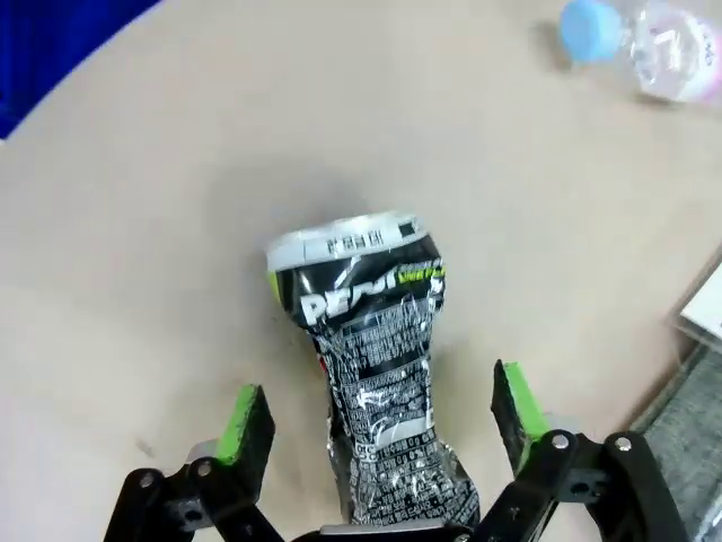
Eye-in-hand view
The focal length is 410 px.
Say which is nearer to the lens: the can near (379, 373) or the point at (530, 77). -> The can near (379, 373) is the nearer one.
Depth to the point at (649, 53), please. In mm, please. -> Approximately 147 mm.
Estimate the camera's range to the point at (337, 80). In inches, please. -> I'd estimate 6.3 in.
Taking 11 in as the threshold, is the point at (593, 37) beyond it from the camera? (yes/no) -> no
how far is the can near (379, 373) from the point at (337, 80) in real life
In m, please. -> My estimate is 0.119 m.
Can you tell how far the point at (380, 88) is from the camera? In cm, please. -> The camera is 16.2 cm from the point at (380, 88).
